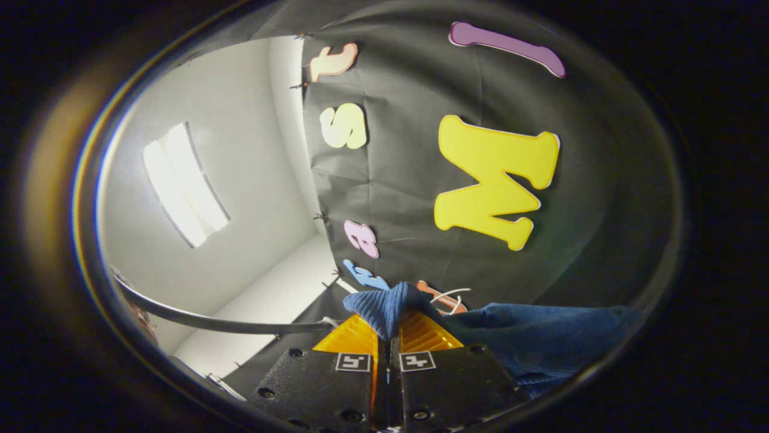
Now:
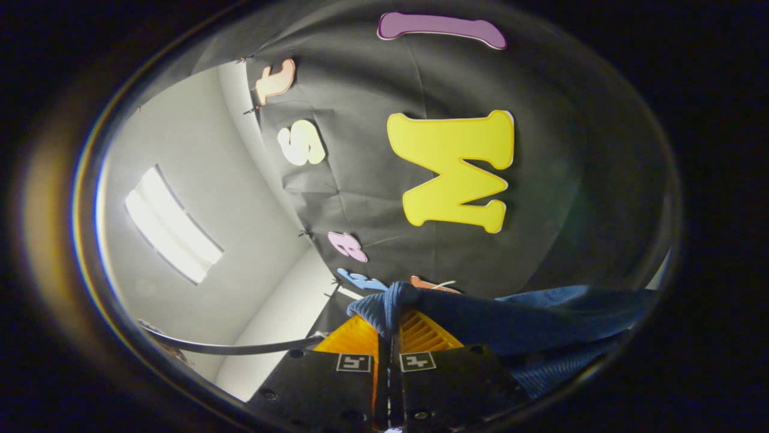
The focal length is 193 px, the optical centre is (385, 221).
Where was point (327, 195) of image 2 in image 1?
[355, 182]
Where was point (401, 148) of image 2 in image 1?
[448, 149]
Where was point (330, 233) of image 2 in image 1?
[347, 222]
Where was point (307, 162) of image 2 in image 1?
[345, 146]
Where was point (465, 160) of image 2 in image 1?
[507, 173]
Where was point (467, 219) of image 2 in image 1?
[494, 231]
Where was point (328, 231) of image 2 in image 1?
[346, 219]
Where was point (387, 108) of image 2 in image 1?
[443, 109]
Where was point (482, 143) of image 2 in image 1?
[526, 160]
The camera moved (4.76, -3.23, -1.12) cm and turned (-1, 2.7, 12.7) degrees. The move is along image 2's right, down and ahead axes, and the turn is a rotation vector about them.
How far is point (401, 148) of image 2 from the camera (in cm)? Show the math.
In image 1: (448, 149)
Lens distortion: too large to triangulate
Depth ≈ 44.9 cm
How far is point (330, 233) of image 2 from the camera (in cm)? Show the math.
In image 1: (347, 222)
Lens distortion: small
With the camera's turn undone = (347, 222) rotated by (1, -2.7, -12.7) degrees = (338, 228)
Shift in x = 338 - 330 = 8 px, too small to triangulate
Depth ≈ 87.9 cm
